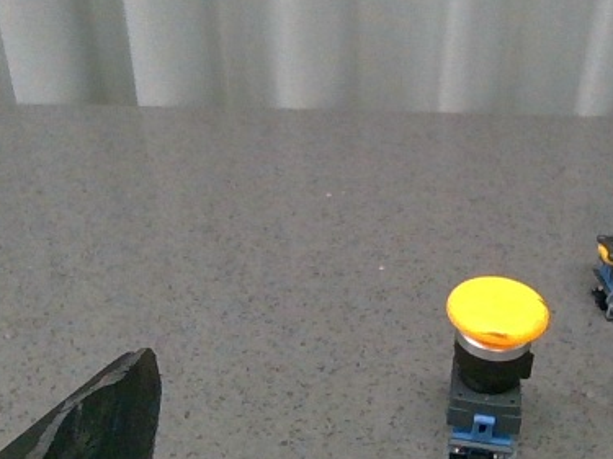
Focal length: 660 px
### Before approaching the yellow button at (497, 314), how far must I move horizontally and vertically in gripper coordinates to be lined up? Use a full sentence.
Aligning the claw with the yellow button at (497, 314) in the gripper's own frame takes 1.7in to the right and 3.3in down.

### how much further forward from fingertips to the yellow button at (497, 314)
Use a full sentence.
For the fingertips to be even with the yellow button at (497, 314), the arm must advance 4.6in.

